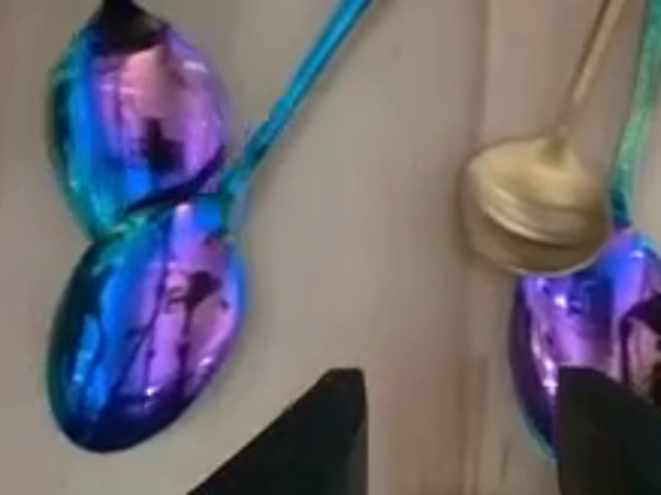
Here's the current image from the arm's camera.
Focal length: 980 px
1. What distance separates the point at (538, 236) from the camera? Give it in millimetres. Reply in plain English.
Close to 238 millimeters.
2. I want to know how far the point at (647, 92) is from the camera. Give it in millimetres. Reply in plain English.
Roughly 257 millimeters.
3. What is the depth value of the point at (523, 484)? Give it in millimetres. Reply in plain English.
I'd say 246 millimeters.
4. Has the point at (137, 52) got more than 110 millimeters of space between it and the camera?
Yep.
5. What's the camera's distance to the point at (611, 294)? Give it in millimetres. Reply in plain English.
Maybe 231 millimeters.
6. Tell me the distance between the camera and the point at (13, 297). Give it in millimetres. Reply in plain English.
Roughly 254 millimeters.
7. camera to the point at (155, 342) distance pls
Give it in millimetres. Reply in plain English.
The depth is 237 millimeters.
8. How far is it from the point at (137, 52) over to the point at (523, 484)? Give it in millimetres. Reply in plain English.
Estimated: 144 millimeters.
